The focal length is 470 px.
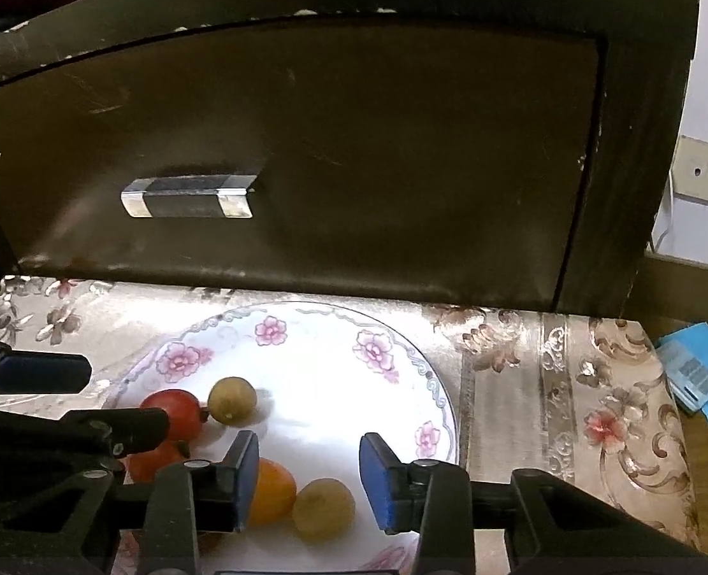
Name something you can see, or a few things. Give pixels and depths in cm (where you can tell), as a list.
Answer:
- orange tomato [272,491]: 18.2 cm
- round brown fruit [232,399]: 22.7 cm
- clear drawer handle [189,197]

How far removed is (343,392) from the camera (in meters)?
0.24

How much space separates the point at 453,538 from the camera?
0.215 feet

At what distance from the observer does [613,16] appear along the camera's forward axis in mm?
165

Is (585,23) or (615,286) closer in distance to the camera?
(585,23)

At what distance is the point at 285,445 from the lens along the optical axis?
0.23 metres

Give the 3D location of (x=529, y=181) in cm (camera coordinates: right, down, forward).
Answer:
(9.2, -5.6, 23.1)

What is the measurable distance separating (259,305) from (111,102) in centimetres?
15.8

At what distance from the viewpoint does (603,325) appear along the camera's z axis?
0.868 ft

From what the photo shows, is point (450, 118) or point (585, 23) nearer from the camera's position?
point (585, 23)

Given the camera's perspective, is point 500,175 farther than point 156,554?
Yes

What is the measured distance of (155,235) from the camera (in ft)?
1.01

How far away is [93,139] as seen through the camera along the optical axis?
265 mm

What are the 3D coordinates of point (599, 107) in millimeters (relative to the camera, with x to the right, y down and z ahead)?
(120, -89, 196)

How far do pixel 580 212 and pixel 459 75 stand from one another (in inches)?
3.81

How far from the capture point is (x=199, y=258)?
12.34 inches

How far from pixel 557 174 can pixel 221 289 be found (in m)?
0.23

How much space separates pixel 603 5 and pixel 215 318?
26.4 centimetres
